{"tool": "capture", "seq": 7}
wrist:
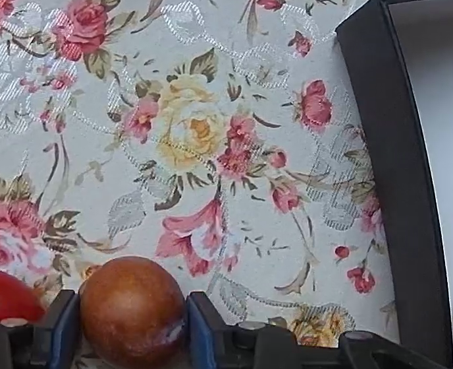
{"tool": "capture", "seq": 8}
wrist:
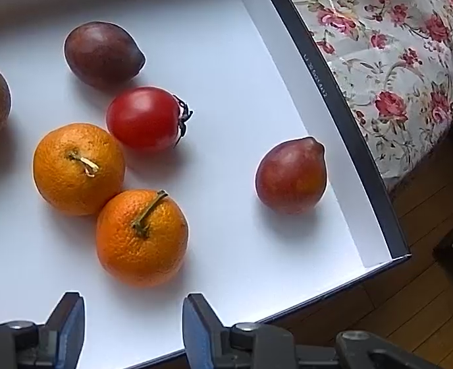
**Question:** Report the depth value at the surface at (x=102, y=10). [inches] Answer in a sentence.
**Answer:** I'd say 10.6 inches.

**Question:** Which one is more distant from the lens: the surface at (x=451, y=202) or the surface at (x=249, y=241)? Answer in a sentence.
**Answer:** The surface at (x=451, y=202) is deeper.

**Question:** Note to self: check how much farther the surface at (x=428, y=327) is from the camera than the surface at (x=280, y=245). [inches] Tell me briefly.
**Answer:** Just about 18.1 inches.

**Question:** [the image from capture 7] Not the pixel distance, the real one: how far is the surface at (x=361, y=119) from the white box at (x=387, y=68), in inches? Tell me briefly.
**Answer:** Close to 1.3 inches.

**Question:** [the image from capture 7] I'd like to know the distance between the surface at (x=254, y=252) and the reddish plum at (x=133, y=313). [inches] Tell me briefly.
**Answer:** ~2.3 inches

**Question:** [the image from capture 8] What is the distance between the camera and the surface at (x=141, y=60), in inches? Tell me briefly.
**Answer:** 9.6 inches or so.

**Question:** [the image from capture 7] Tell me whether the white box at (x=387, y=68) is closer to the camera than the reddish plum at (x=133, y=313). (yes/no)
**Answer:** No

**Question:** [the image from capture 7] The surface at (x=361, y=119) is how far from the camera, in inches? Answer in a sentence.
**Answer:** I'd estimate 6.8 inches.

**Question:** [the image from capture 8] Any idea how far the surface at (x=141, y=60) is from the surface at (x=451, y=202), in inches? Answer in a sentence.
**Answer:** My estimate is 28.7 inches.

